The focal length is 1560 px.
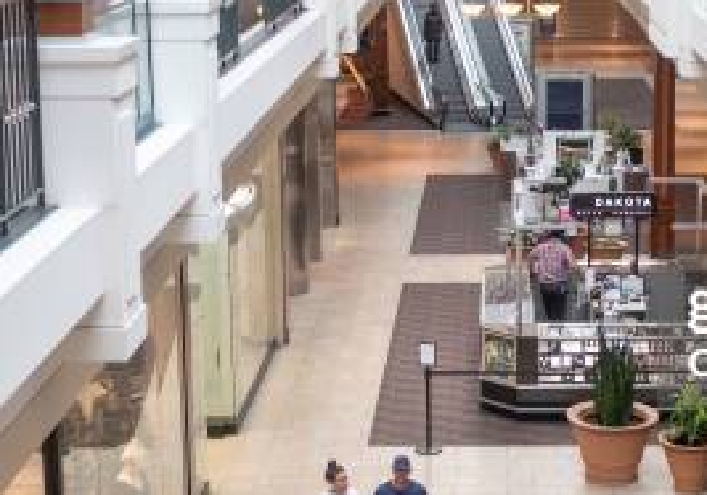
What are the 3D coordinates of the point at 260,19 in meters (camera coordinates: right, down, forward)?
(-0.63, -1.56, 10.75)

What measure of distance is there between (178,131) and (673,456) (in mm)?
6741

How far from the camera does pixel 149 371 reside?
1078 cm

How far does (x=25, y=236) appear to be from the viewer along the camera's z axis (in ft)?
17.4

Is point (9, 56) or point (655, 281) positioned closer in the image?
point (9, 56)

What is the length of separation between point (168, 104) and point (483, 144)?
22.0 m

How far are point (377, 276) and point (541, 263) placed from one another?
150 inches

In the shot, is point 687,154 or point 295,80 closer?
point 295,80

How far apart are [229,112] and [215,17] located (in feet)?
3.96

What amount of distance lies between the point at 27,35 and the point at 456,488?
8.23m

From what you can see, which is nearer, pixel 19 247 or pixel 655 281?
pixel 19 247

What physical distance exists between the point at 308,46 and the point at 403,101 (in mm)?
20268

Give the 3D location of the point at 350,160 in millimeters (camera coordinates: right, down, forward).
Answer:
(-45, -1570, 28137)

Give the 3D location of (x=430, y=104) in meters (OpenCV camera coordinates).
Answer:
(1.56, -2.91, 31.68)

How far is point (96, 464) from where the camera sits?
947 cm

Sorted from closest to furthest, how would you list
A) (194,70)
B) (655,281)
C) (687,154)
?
(194,70) → (655,281) → (687,154)

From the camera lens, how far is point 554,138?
78.1 feet

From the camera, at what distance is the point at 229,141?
877 centimetres

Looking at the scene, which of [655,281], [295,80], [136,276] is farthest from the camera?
[655,281]

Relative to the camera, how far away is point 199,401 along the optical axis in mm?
12648

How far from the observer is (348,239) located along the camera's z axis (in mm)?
21927

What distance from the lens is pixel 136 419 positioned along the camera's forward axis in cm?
1039

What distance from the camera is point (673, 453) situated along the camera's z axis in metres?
12.7
